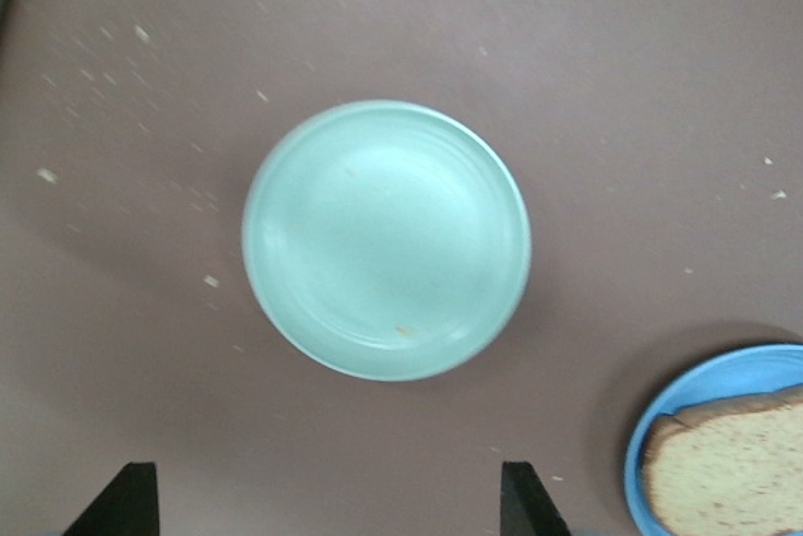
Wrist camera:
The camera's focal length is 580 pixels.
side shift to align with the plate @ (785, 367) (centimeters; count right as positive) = +30.2
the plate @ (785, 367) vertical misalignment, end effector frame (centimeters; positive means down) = +3.8
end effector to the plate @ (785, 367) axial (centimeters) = 23.7
